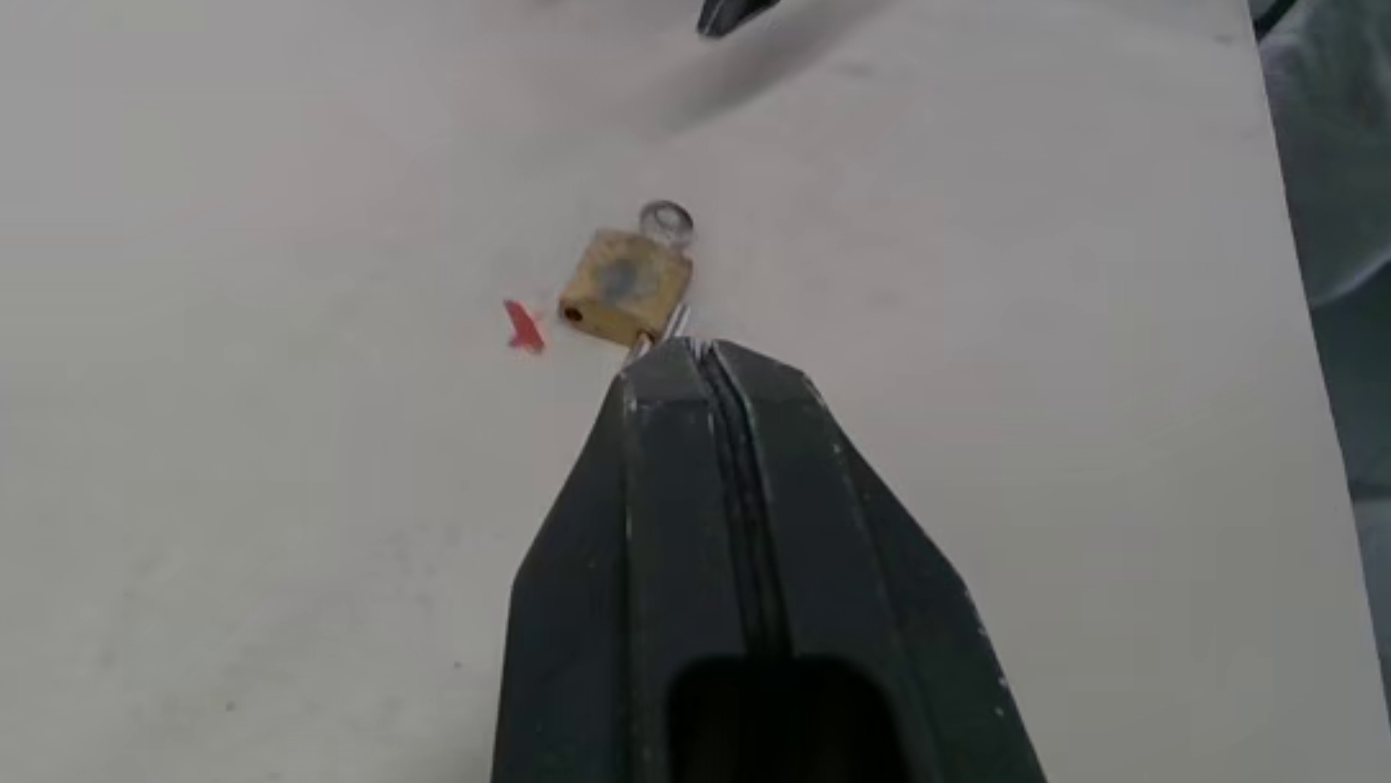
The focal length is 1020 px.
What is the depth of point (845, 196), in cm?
23.5
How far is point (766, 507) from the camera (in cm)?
6.8
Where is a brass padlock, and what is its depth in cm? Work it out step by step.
Location: (630, 281)
Opposite edges: (589, 245), (683, 297)
Span in the image = sqrt((683 - 589)^2 + (297 - 245)^2) = 107 px
Physical span ≈ 2.3 cm
Depth = focal length * physical span / span in the image = 1020 * 2.3 / 107 = 21.9 cm
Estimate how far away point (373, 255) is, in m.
0.220
